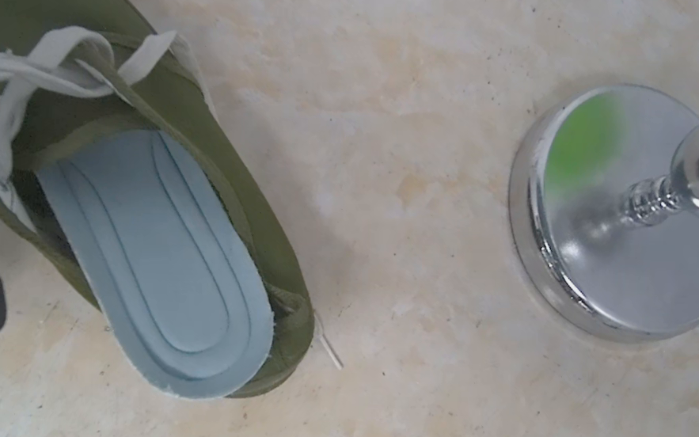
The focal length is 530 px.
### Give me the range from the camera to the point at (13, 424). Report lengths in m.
0.236 metres

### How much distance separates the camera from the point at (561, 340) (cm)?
31.7 centimetres

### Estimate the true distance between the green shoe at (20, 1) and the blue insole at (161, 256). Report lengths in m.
0.121 metres

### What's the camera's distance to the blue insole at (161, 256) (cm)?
20.5 centimetres

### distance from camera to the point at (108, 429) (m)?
0.246 metres

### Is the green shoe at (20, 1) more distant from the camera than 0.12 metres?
yes

